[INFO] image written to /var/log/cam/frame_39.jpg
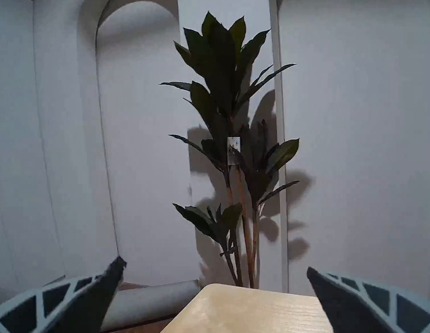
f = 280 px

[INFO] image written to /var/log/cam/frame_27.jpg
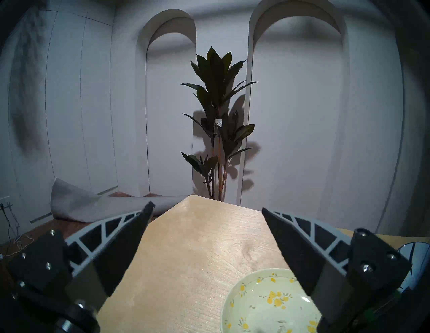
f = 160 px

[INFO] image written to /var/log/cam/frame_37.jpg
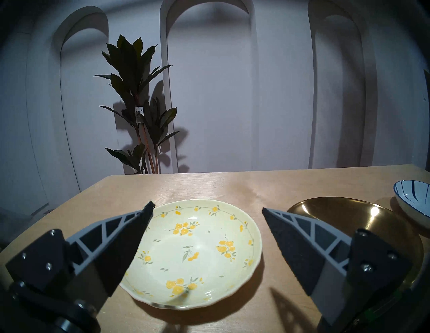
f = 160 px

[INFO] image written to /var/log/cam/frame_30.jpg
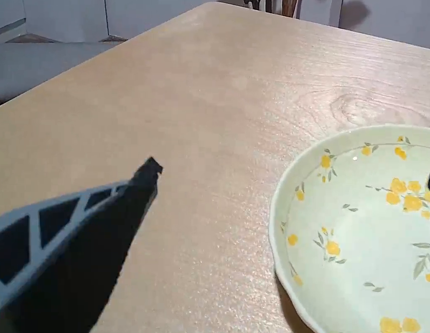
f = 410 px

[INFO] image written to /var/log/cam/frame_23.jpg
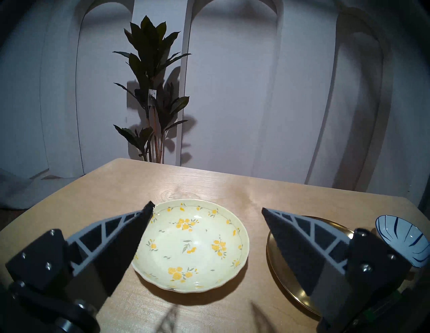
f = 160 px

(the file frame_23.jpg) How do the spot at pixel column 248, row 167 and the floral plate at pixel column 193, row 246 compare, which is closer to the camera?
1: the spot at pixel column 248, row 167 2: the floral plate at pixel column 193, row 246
2
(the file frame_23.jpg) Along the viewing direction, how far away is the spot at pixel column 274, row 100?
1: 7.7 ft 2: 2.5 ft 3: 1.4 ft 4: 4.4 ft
4
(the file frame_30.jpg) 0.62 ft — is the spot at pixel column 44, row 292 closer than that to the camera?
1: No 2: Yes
2
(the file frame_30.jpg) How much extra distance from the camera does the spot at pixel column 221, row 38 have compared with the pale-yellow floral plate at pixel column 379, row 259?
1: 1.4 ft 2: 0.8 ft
2
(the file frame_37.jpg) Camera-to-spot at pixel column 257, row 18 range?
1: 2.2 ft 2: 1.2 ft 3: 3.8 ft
3
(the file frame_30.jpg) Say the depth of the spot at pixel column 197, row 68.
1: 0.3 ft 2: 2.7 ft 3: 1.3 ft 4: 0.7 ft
3
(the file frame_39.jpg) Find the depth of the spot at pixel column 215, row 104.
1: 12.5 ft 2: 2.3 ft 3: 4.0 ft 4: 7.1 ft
3
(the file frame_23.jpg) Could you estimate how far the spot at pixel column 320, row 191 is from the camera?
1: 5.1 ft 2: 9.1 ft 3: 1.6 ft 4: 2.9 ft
3
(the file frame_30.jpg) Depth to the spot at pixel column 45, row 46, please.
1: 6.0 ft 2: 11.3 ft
1
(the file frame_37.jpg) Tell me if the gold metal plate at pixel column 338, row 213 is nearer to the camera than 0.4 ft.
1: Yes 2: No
2
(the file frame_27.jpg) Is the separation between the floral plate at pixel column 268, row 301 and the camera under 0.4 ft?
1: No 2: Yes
1
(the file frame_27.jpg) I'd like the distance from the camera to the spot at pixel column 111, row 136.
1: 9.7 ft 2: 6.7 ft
2
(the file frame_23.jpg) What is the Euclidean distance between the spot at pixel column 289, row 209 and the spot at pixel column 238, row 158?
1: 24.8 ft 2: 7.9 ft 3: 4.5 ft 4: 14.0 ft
3
